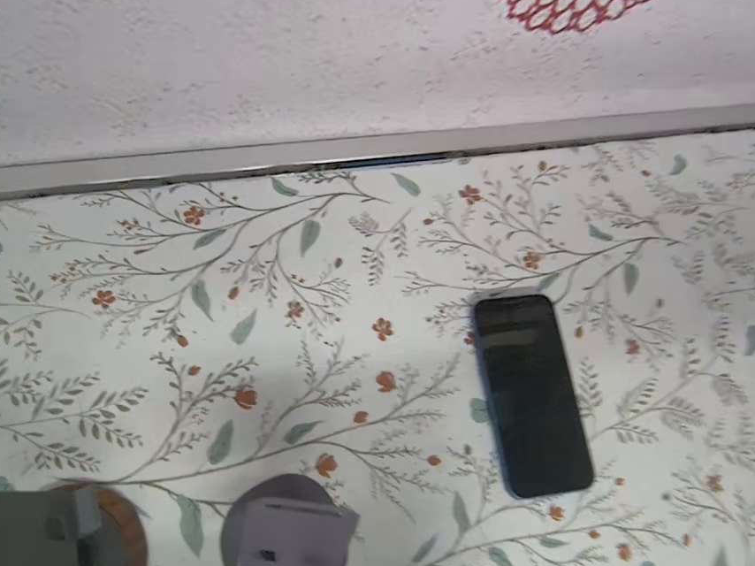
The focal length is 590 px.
Operator: Can you tell whether the phone at (519, 344) is broader than 6.9 in?
Robot: no
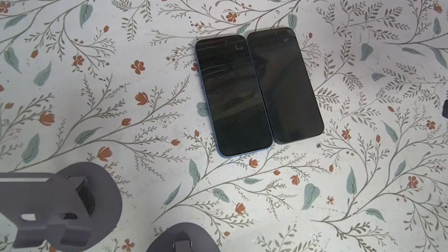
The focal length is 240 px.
Operator: Can you tell whether the blue-edged phone at (225, 63) is broader than 6.8 in?
Robot: no
